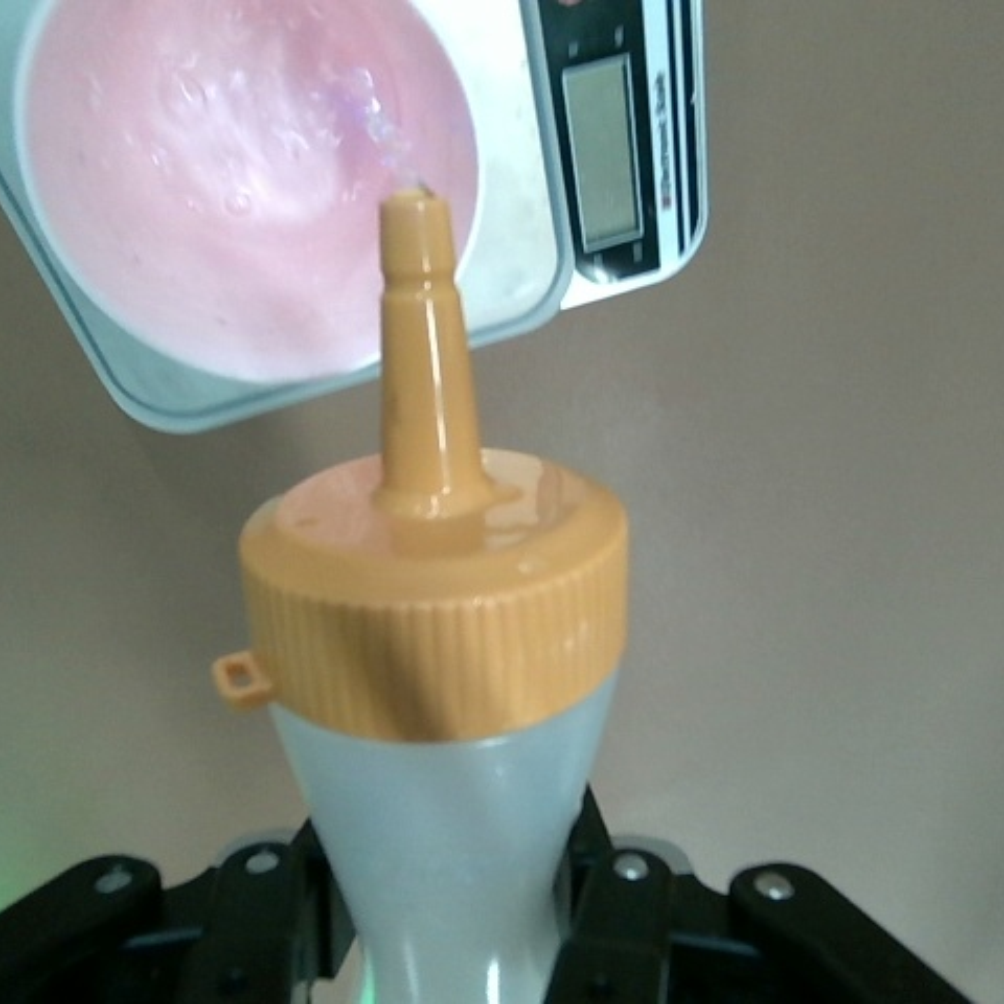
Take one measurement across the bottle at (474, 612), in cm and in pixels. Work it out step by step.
Physical size ≈ 5.0 cm
Opposite edges: (242, 561), (622, 645)
Size in pixels = sqrt((622 - 242)^2 + (645 - 561)^2) = 389 px
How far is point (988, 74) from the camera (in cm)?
29.5
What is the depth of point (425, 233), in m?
0.093
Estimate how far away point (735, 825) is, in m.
0.567
